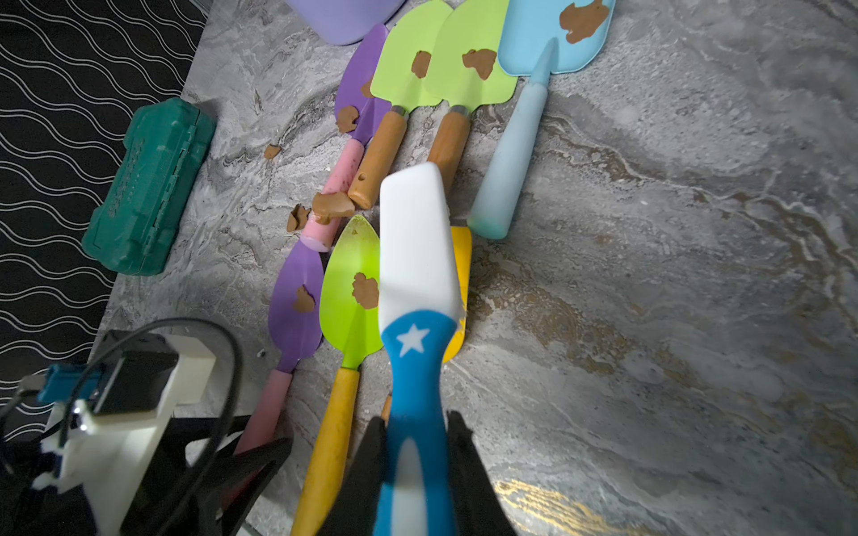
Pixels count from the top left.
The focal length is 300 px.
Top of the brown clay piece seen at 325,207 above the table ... 4cm
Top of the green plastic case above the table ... 5cm
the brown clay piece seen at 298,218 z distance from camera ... 31cm
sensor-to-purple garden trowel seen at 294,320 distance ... 28cm
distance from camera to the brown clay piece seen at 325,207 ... 24cm
